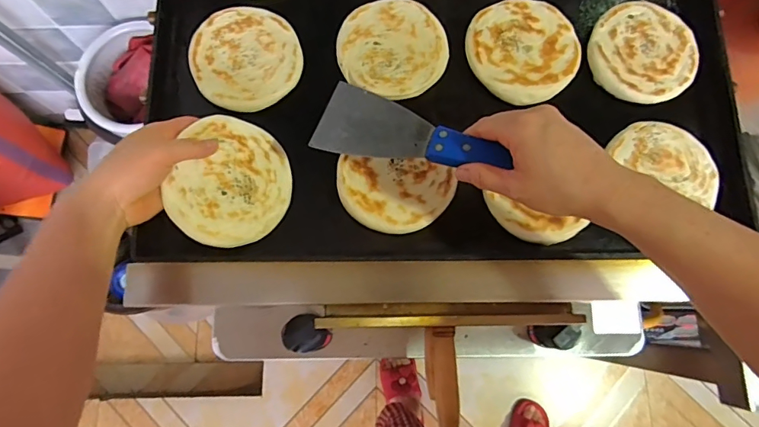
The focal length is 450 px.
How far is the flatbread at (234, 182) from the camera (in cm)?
46.4
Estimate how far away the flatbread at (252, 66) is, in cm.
52.5
